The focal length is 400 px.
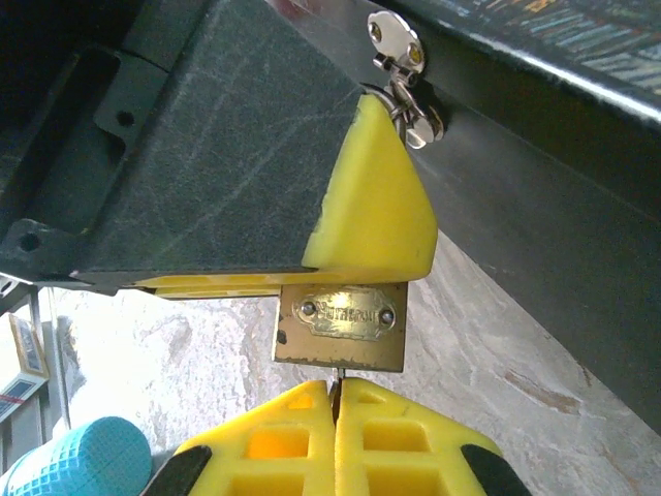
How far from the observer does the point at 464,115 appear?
98mm

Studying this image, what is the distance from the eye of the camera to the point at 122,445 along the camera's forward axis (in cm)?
16.9

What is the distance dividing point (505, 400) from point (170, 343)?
16.8 cm

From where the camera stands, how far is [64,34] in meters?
0.066

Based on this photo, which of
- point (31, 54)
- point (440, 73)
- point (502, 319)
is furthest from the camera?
point (502, 319)

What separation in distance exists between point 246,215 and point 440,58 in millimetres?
57

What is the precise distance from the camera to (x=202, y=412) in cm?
18.9

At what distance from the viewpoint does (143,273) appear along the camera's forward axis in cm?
6.3

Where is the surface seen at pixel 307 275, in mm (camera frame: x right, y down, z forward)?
(-4, 5, 72)

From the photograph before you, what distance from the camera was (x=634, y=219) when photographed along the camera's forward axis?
2.74 inches

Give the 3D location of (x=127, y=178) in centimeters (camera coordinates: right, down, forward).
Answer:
(-3.3, -1.1, 6.4)

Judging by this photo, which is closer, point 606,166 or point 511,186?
point 606,166

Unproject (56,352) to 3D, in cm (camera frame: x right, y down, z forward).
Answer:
(-17.6, 6.7, 25.5)

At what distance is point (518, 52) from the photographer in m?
0.070

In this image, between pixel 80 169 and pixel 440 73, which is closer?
pixel 80 169

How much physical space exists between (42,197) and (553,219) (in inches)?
4.08

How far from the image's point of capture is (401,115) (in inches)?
4.38

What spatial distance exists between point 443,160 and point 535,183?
0.134 ft

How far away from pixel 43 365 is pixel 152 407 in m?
0.103

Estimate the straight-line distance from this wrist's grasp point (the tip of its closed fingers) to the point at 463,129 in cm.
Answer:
7.4

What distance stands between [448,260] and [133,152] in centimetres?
13.8

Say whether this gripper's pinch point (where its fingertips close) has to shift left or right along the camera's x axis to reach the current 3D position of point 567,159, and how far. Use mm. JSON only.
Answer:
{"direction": "right", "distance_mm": 41}

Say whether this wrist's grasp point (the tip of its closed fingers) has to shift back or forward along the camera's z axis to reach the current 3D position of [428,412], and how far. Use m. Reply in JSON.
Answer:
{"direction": "back", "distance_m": 0.019}

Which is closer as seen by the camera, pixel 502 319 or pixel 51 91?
pixel 51 91

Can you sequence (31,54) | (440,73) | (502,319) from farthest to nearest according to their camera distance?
1. (502,319)
2. (440,73)
3. (31,54)

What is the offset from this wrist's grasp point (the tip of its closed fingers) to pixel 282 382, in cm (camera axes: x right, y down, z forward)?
(-2.3, 2.5, 8.6)

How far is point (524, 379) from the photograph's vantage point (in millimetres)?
141
